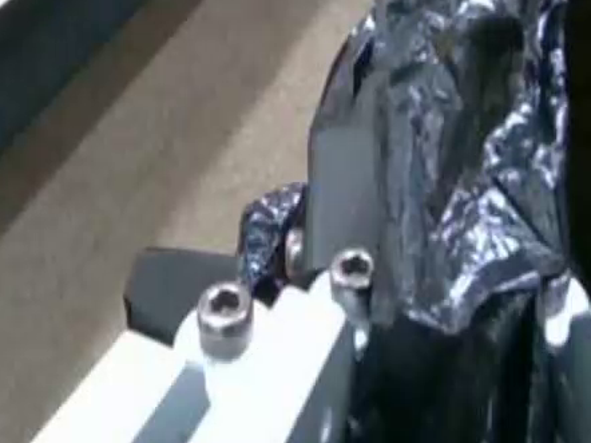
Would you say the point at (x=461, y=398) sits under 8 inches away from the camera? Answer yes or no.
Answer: yes
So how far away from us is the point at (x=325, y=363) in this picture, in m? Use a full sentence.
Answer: From the lens, the point at (x=325, y=363) is about 0.09 meters away.
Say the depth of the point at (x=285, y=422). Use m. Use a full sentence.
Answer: From the viewpoint of this photo, the point at (x=285, y=422) is 0.08 meters away.
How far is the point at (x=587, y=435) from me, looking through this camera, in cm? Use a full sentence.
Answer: The point at (x=587, y=435) appears at a camera distance of 9 centimeters.
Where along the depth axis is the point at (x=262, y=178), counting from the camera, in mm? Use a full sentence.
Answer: Relative to the camera, the point at (x=262, y=178) sits at a depth of 760 millimeters.
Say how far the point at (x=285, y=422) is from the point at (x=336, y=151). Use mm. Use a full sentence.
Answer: Going straight from the point at (x=285, y=422) to the point at (x=336, y=151) covers 51 millimeters.
